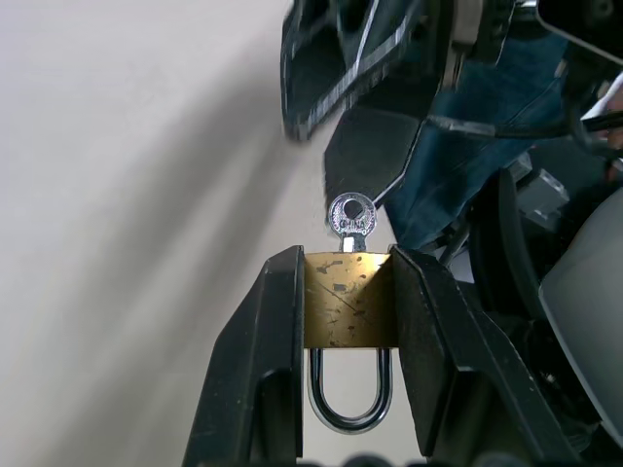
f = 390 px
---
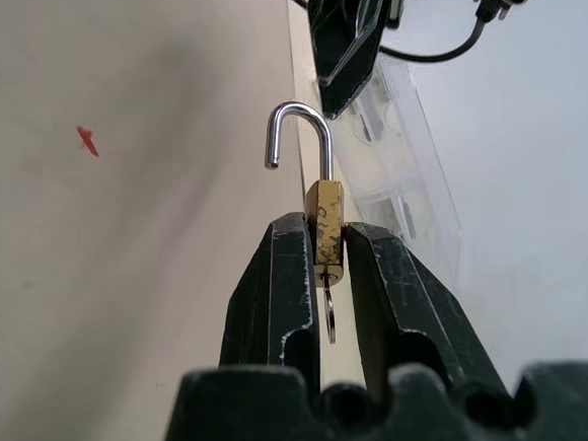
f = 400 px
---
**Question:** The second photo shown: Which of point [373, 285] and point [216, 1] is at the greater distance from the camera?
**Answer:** Point [216, 1]

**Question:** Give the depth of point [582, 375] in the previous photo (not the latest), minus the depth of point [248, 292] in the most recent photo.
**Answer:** 17.7 cm

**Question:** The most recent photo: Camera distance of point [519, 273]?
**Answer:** 61.7 cm

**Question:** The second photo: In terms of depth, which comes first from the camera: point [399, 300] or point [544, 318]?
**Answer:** Point [399, 300]

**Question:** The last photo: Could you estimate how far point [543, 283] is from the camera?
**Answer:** 59.9 cm

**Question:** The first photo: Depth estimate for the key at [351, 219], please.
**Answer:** 10.6 cm

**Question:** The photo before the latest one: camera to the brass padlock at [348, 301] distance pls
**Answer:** 8.9 cm

